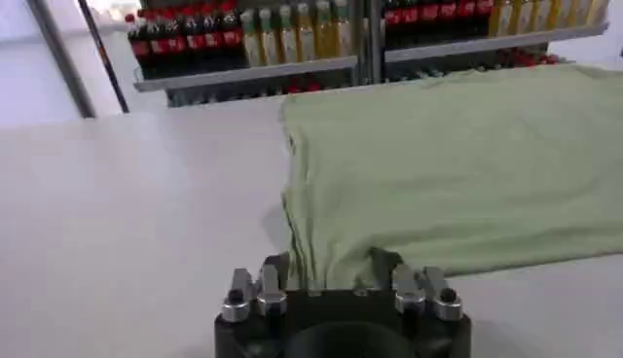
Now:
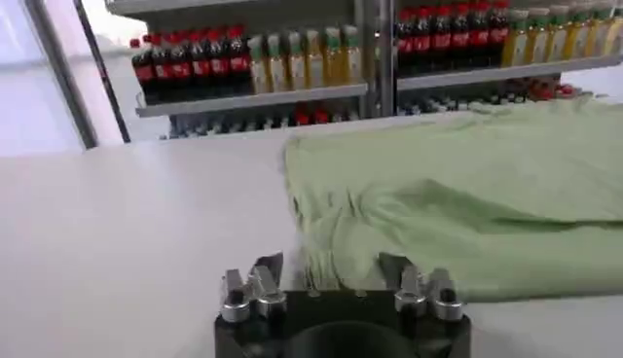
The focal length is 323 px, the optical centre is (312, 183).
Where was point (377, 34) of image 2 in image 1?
[366, 7]
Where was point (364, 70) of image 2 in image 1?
[354, 42]
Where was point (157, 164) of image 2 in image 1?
[160, 130]
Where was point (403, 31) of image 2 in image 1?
[391, 3]
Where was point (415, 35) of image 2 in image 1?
[403, 7]
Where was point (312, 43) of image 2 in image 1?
[303, 16]
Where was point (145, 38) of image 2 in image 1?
[139, 13]
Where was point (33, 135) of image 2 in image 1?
[33, 112]
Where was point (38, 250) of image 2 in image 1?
[70, 195]
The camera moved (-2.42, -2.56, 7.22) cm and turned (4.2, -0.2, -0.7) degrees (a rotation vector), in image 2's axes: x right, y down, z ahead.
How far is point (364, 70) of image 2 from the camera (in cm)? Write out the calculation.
Match in image 1: (354, 42)
Lens distortion: small
Without the rotation = (354, 42) rotated by (-4.2, 0.2, 0.7) degrees = (355, 70)
Parallax in x = 355 - 364 = -9 px, too small to triangulate
Depth ≈ 120.4 cm
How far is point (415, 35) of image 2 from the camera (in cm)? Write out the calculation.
Match in image 1: (403, 7)
Lens distortion: small
Without the rotation = (403, 7) rotated by (-4.2, 0.2, 0.7) degrees = (403, 37)
Parallax in x = 403 - 415 = -12 px
Pixels from centre = 403 - 312 = 91 px
Depth = (focal length · move right - pixels from centre · move ahead) / parallax = (323 · (-2.42) - 91 · 7.22) / (-12) = (-781.66 - 657.02) / (-12) = -1438.68 / (-12) = 119.9 cm
